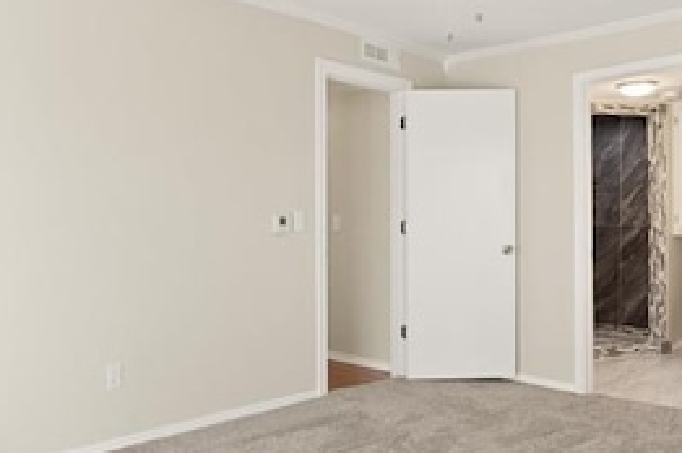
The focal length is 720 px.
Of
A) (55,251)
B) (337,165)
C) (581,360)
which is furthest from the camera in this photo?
(337,165)

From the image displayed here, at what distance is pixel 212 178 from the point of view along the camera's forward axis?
3.98 metres

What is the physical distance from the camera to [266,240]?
4.28 meters

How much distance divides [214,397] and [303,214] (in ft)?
4.02

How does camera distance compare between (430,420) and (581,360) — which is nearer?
(430,420)

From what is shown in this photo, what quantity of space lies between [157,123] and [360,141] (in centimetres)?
232

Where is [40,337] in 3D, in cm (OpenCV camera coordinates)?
(-138, 51, 326)

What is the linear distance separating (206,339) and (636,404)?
2.67 meters

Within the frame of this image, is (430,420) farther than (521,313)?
No

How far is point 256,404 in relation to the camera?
4.20 metres

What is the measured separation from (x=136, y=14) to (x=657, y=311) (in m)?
5.24

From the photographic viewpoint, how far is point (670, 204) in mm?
6701

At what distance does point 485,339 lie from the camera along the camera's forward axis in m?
5.14

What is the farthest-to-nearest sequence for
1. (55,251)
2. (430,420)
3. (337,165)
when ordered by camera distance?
(337,165) > (430,420) > (55,251)

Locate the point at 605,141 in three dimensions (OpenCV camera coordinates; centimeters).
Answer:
(263, -85, 727)

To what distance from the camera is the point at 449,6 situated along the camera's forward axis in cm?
435

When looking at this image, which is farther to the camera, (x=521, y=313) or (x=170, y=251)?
(x=521, y=313)

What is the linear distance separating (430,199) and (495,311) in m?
0.92

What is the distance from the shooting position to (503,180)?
5.16 metres

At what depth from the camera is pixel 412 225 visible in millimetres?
5194

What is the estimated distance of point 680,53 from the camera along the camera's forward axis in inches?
173

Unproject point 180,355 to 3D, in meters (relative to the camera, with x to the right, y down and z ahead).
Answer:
(-0.86, 0.69, 3.83)

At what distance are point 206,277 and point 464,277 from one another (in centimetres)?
204
